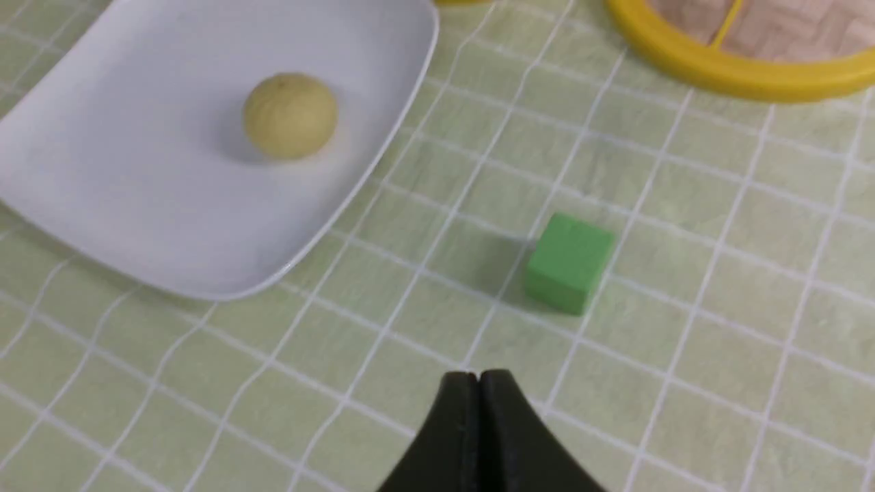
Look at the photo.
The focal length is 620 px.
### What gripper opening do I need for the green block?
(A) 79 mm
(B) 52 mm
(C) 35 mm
C

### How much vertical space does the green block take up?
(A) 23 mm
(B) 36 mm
B

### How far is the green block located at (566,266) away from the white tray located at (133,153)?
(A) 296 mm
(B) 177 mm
A

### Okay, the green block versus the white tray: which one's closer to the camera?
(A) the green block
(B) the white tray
A

